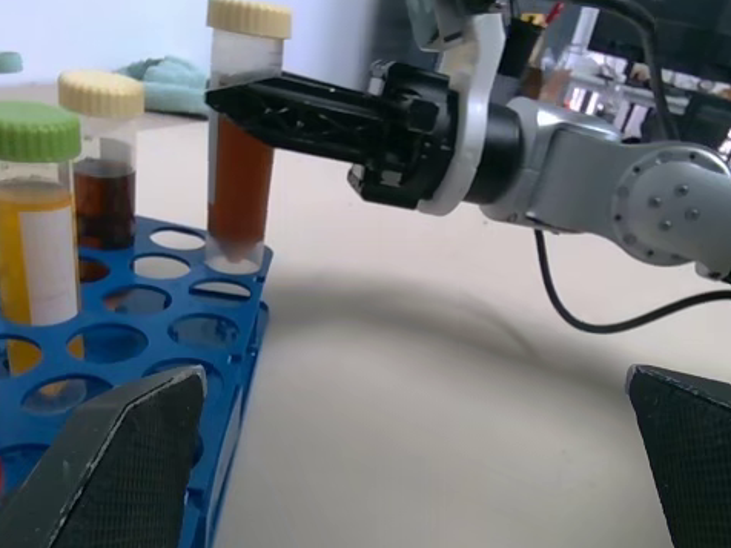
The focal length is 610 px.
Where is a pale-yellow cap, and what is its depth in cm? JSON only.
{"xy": [229, 14], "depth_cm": 23.7}
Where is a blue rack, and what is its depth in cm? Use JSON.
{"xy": [140, 326], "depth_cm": 23.6}
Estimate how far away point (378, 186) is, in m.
0.28
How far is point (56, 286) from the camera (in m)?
0.21
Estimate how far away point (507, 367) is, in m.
0.35
